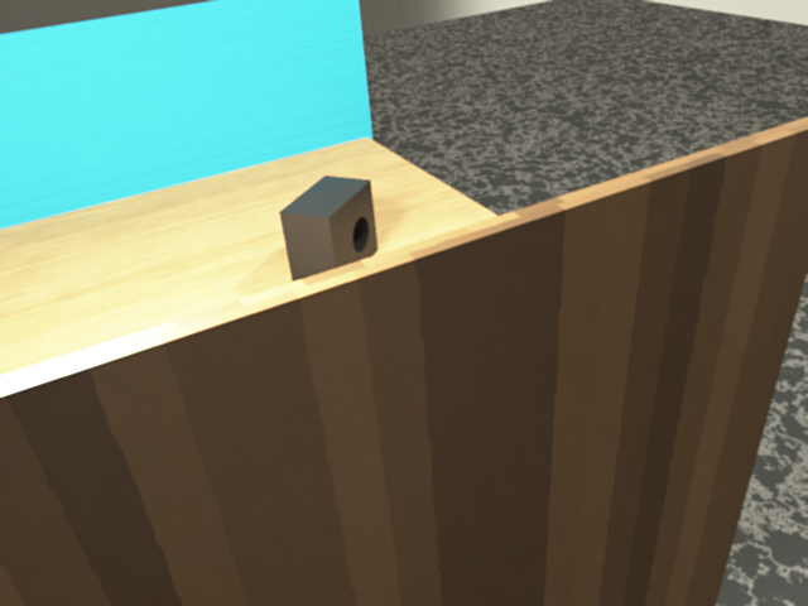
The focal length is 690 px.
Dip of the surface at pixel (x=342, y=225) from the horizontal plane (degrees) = 90
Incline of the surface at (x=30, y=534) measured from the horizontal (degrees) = 90
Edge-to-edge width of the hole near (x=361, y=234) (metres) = 0.05
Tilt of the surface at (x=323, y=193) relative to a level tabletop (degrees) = 0
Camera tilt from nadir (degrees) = 58
